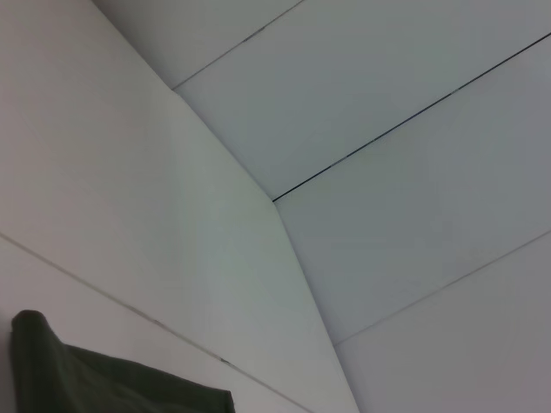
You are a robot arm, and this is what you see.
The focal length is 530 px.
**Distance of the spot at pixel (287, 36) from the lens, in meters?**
0.964 meters, roughly.

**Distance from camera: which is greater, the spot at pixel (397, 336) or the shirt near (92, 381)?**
The spot at pixel (397, 336) is deeper.

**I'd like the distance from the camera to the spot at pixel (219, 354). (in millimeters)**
537 millimeters or so.

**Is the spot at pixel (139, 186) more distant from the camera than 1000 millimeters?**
Nope

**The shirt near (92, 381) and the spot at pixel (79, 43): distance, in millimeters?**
About 461 millimeters, straight-line.

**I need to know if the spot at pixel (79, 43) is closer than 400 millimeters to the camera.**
Nope

